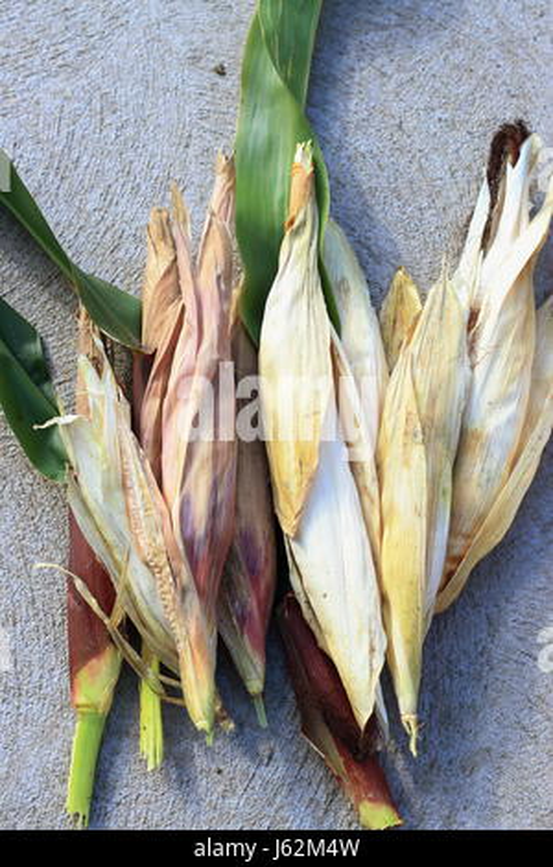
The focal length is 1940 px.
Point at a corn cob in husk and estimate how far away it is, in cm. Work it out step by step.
Pixel: (316, 456)
Opposite edges: (299, 146), (360, 727)
Apparent size = sqrt((360 - 299)^2 + (727 - 146)^2) = 584 px
True size: about 25.0 cm
Depth = focal length * true size / apparent size = 1940 * 25.0 / 584 = 83.0 cm
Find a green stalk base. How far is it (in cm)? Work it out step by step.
Pixel: (83, 764)
Opposite edges: (76, 825), (91, 711)
Apparent size = sqrt((91 - 76)^2 + (825 - 711)^2) = 115 px
True size: about 5.0 cm
Depth = focal length * true size / apparent size = 1940 * 5.0 / 115 = 84.3 cm
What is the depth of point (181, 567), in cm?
81.3
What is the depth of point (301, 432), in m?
0.83
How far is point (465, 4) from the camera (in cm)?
91.0
